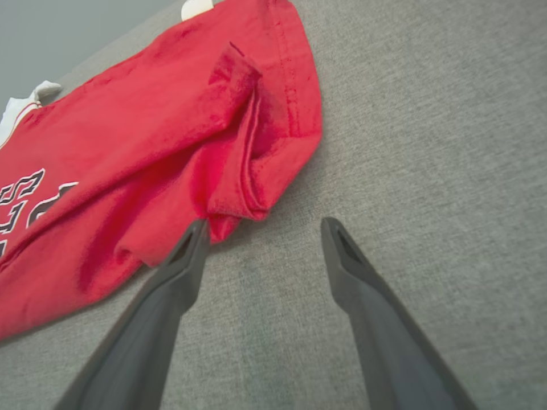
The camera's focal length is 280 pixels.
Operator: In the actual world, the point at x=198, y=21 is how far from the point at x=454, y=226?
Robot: distance from the point at x=198, y=21 to the point at x=454, y=226 is roughly 20.6 cm
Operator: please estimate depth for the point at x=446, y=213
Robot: The range from the camera to the point at x=446, y=213 is 10.7 cm.
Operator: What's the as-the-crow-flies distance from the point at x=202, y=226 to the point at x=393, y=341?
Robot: distance from the point at x=202, y=226 to the point at x=393, y=341 is roughly 6.5 cm
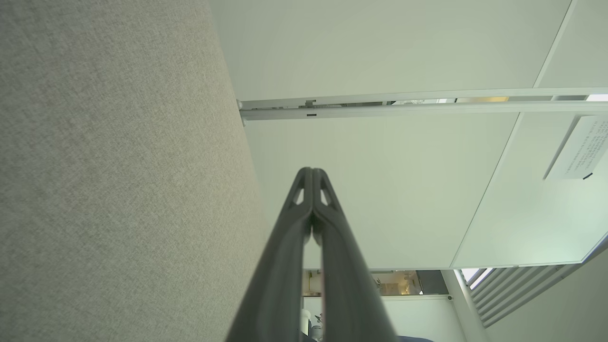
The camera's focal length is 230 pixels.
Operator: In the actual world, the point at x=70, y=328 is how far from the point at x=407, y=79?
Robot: distance from the point at x=70, y=328 to the point at x=407, y=79 is roughly 82.1 cm
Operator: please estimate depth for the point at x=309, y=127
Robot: The range from the camera to the point at x=309, y=127 is 84.5 cm.
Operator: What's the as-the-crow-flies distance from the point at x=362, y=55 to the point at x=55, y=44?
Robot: distance from the point at x=362, y=55 to the point at x=55, y=44 is roughly 69.2 cm
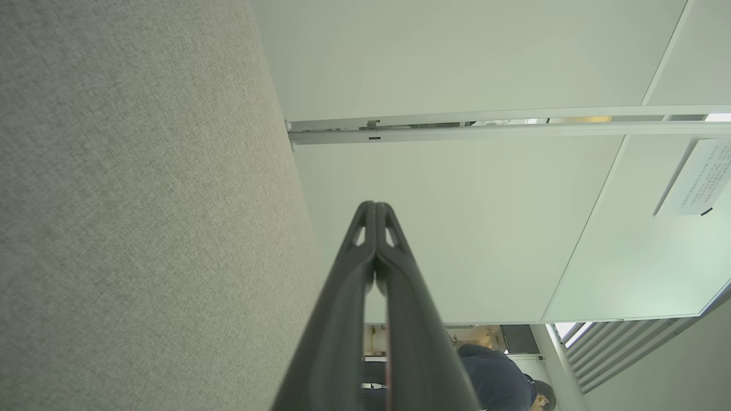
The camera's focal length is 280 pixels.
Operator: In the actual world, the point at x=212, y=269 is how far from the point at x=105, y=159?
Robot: distance from the point at x=212, y=269 to the point at x=105, y=159 is roughly 11.8 cm
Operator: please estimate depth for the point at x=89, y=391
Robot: The range from the camera to the point at x=89, y=391 is 13.6 cm.
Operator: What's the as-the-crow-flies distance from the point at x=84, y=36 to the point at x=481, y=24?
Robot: distance from the point at x=84, y=36 to the point at x=481, y=24 is roughly 65.4 cm
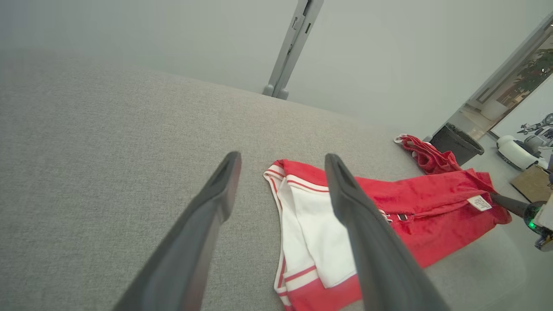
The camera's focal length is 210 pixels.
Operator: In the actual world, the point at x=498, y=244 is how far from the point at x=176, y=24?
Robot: distance from the point at x=498, y=244 to the point at x=176, y=24 is roughly 101.8 cm
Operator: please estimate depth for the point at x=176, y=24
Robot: The range from the camera to the point at x=176, y=24 is 65.0 cm.
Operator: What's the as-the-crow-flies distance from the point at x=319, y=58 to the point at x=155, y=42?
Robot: distance from the point at x=319, y=58 to the point at x=155, y=42 is roughly 58.4 cm
